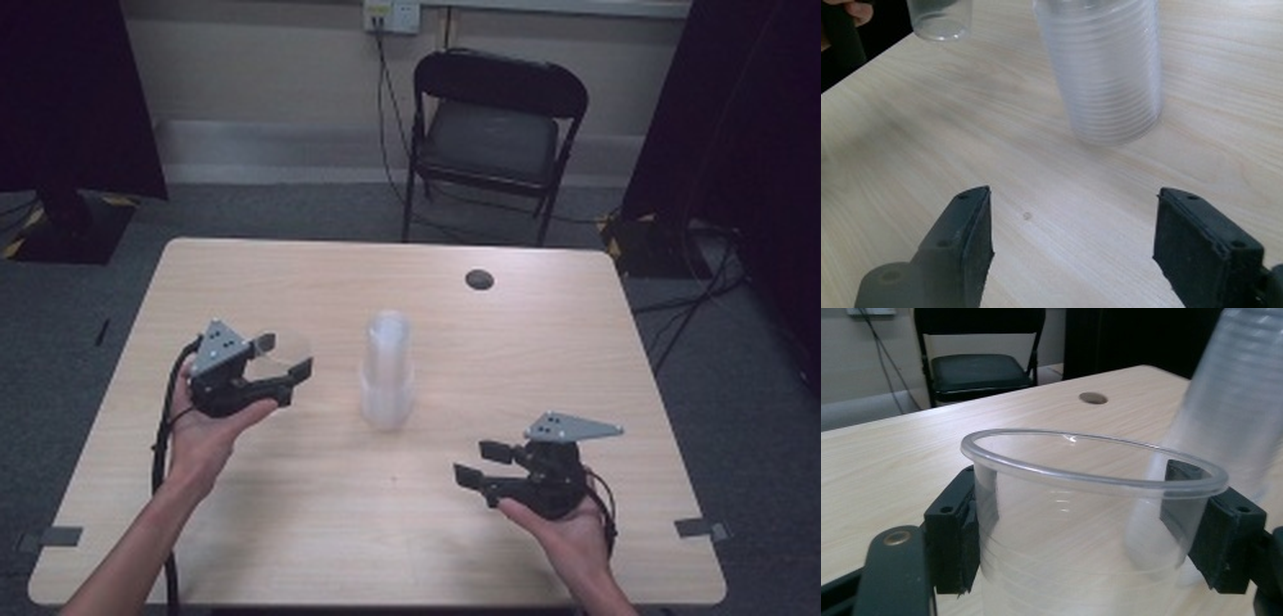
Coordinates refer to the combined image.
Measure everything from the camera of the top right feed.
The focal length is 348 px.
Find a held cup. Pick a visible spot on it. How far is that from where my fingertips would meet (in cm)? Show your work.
Where the fingertips would meet: pixel (1070, 211), depth ≈ 11.2 cm
Held cup: pixel (939, 18), depth ≈ 27.0 cm
Ahead = object depth − fingertip depth = 27.0 − 11.2 = 15.8 cm
Right of the fingertips ≈ -9.0 cm
Down from the fingertips ≈ -14.2 cm
Total distance = √(ahead² + right² + down²) = √(15.8² + (-9.0)² + (-14.2)²) = 23.1 cm
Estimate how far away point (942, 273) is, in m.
0.071
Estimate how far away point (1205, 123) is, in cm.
23.0
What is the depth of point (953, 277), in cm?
7.1
